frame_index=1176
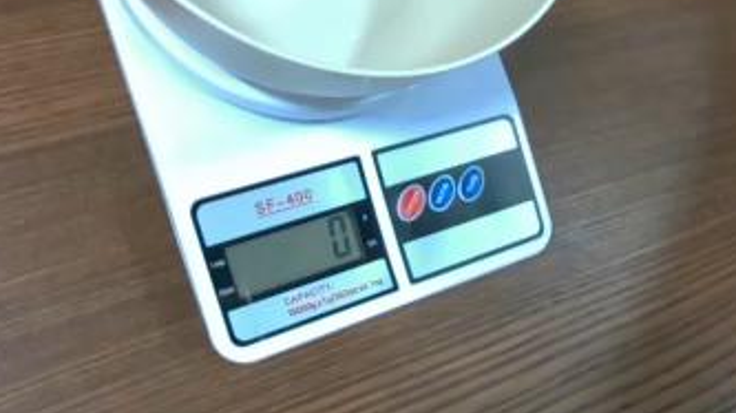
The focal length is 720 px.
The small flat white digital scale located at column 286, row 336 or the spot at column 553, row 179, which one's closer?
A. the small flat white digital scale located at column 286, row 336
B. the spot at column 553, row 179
A.
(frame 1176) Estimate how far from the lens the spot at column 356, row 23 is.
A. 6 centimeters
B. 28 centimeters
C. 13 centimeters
B.
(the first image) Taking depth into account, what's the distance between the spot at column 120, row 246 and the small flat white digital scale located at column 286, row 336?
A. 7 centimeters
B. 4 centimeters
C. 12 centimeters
A.
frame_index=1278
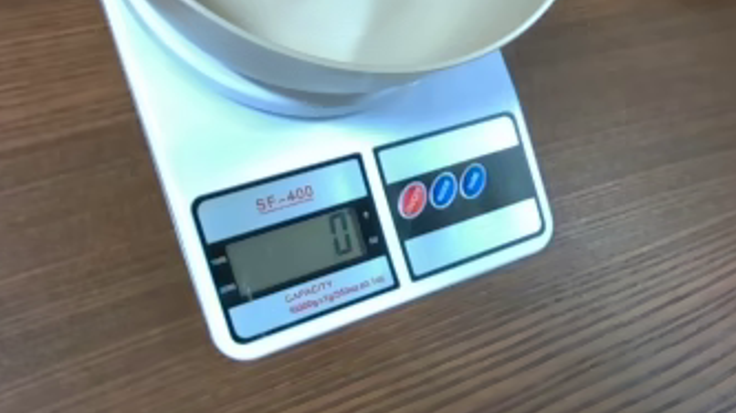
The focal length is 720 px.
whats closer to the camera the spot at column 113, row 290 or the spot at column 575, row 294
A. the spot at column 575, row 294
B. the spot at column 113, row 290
B.
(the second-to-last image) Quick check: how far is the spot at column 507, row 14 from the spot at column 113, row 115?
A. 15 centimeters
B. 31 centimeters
A.
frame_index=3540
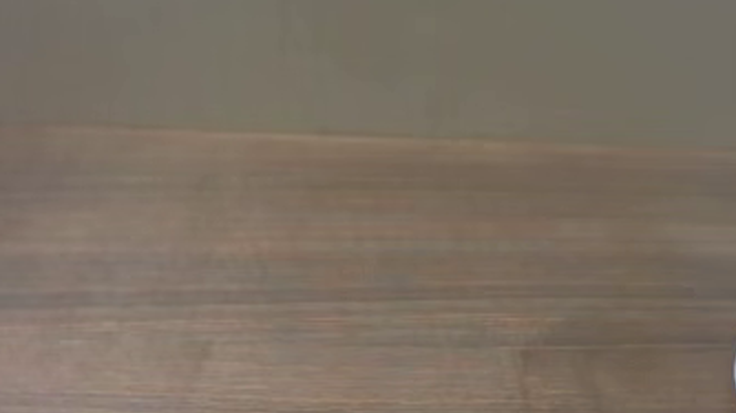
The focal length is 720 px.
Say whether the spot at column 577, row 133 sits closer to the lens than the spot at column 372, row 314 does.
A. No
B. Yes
A.
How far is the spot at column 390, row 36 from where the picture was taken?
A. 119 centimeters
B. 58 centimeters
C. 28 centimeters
B.
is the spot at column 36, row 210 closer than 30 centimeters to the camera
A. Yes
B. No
B.
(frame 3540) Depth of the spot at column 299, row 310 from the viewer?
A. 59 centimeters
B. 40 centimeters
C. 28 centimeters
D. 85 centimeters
B.
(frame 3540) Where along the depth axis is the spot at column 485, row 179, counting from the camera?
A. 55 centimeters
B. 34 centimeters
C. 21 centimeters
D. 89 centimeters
A.
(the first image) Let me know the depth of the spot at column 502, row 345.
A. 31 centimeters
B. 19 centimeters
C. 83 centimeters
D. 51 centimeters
A.
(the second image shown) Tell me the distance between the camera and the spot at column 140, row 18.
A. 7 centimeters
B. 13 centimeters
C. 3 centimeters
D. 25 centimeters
D.
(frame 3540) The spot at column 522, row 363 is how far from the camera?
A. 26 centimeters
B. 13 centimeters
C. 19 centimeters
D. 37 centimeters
D.
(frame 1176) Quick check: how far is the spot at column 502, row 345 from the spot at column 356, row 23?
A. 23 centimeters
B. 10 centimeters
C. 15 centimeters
C.
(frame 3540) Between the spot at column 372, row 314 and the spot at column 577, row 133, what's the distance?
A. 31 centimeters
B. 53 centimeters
A.
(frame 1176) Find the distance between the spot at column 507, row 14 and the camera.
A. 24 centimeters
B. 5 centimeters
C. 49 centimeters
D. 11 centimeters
A.
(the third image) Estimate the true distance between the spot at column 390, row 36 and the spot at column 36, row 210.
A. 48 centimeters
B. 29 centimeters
B.
